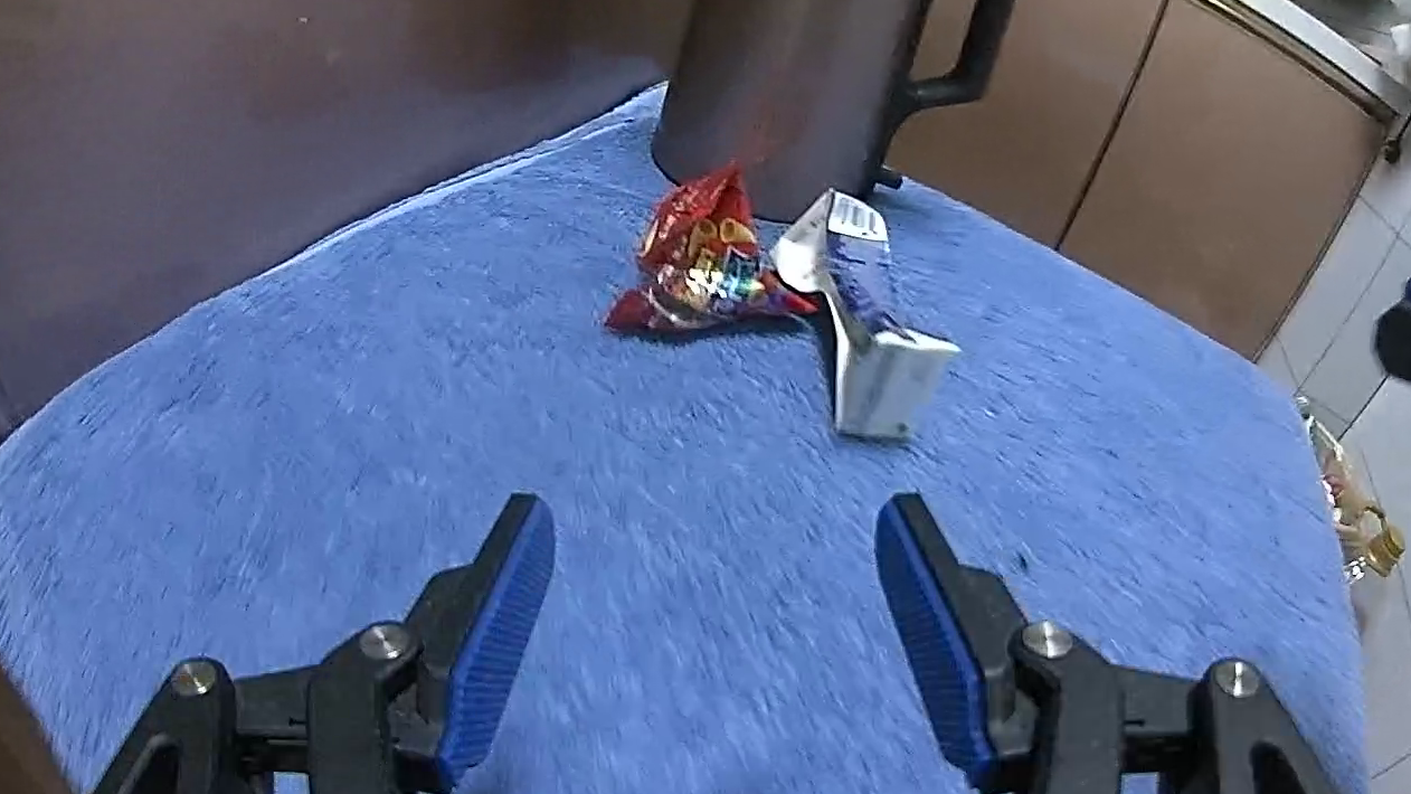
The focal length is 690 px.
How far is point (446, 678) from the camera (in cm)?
6.9
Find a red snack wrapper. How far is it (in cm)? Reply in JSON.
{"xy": [698, 252], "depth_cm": 31.3}
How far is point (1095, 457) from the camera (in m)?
0.31
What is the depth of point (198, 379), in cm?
21.9
